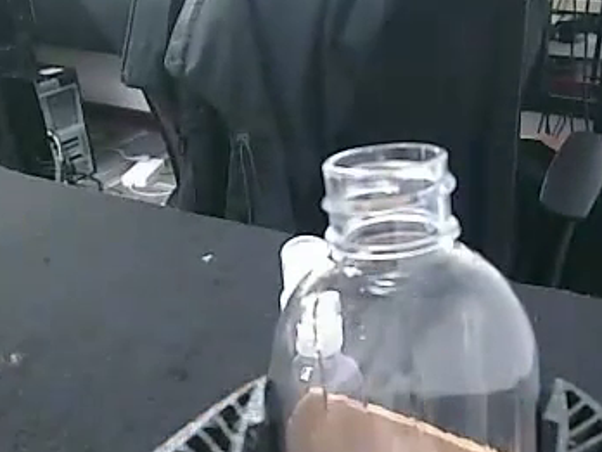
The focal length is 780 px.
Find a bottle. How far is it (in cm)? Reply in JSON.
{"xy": [410, 447], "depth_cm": 11.7}
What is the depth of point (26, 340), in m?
0.45
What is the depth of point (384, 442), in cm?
11.7
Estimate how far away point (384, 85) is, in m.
0.73
